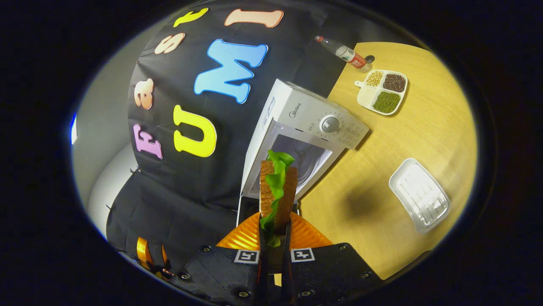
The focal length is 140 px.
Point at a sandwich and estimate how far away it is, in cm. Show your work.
Location: (278, 173)
Opposite edges: (259, 197), (293, 199)
Size in the image = √((293 − 259)² + (199 − 197)²) = 34 px
Physical size ≈ 2.8 cm
Depth = focal length × physical size / size in the image = 140 × 2.8 / 34 = 11.5 cm
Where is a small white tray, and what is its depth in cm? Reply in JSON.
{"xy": [368, 94], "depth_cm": 28.2}
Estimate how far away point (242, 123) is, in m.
0.63
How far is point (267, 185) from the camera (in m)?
0.11
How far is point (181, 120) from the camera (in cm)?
57.6
